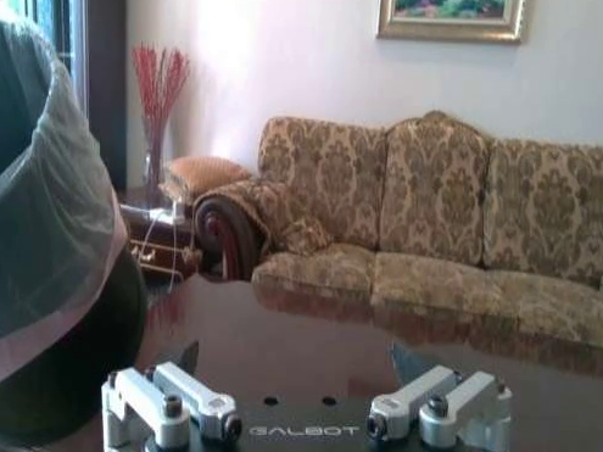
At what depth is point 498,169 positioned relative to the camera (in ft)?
7.11

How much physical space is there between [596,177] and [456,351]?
4.684ft

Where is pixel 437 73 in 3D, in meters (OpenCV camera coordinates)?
(0.817, -0.691, 2.449)

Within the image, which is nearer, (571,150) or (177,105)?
(571,150)

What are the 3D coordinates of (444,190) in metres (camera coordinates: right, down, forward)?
(0.766, -0.145, 2.208)

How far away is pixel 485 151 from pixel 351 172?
711mm

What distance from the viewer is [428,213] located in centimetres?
221.6

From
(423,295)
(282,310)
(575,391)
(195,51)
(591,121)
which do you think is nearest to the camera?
(575,391)

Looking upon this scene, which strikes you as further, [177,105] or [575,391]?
[177,105]

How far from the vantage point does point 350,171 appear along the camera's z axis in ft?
7.53

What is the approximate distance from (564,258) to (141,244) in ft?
7.05

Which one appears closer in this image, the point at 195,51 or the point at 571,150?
the point at 571,150

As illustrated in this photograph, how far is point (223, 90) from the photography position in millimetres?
2729

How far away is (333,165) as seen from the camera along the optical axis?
90.92 inches

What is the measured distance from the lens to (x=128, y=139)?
9.658 ft

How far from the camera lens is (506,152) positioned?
2.17 meters

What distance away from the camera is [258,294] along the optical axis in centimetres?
136.9

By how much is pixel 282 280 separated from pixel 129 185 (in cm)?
178.2

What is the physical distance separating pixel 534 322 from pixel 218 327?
1.23 metres

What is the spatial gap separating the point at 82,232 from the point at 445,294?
62.67 inches

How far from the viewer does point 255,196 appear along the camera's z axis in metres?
1.98

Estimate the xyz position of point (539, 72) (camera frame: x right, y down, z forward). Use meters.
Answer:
(1.341, -0.655, 2.341)

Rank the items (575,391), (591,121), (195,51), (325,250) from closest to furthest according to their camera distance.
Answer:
(575,391) < (325,250) < (591,121) < (195,51)
